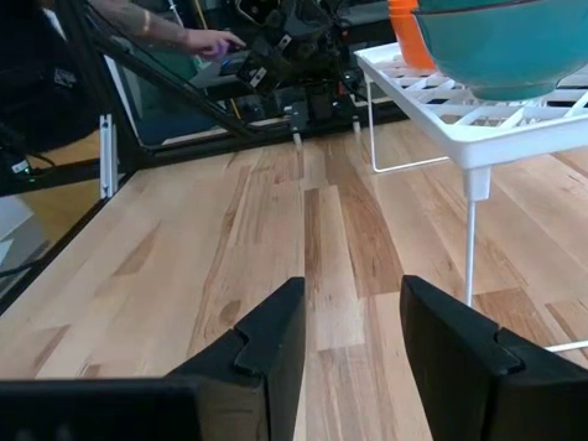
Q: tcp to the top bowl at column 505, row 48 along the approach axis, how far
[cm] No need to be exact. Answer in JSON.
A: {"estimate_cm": 12}
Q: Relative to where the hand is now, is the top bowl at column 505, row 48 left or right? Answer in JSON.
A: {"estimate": "right"}
